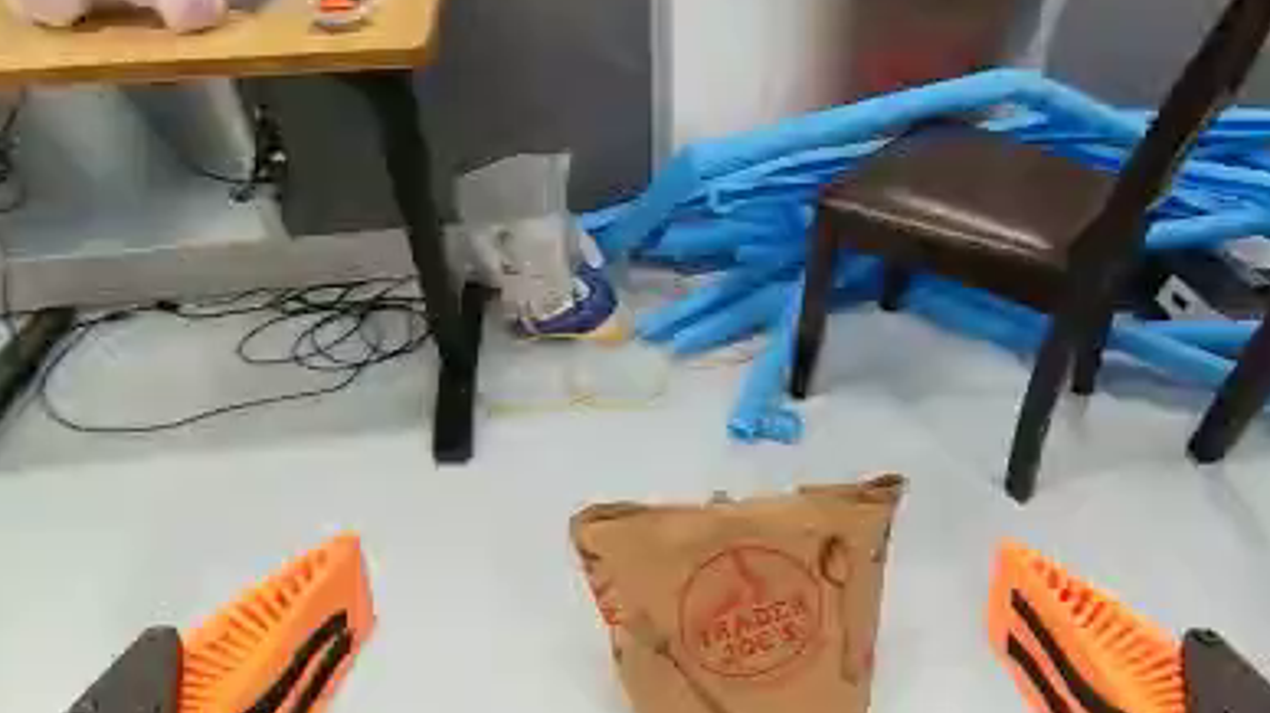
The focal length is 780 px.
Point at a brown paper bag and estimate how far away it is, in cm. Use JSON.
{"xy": [744, 623], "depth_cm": 97.0}
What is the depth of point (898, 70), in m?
1.732
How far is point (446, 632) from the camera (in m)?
1.142
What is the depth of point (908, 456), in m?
1.407
